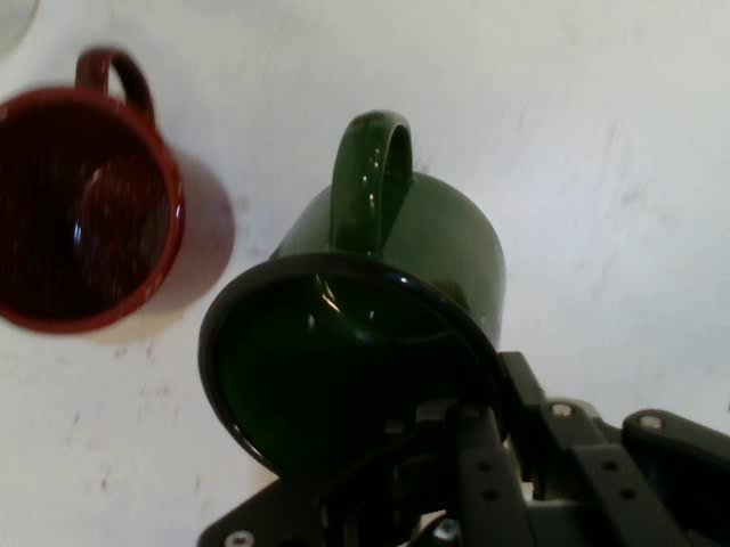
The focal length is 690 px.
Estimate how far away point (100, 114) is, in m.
0.276
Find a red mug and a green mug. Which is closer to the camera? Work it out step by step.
Red mug: pixel (92, 205), depth ≈ 35.8 cm
Green mug: pixel (368, 319), depth ≈ 22.1 cm
Compare the depths: 22.1 < 35.8
Closer: green mug
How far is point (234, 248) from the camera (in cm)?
35.2
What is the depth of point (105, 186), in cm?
35.8
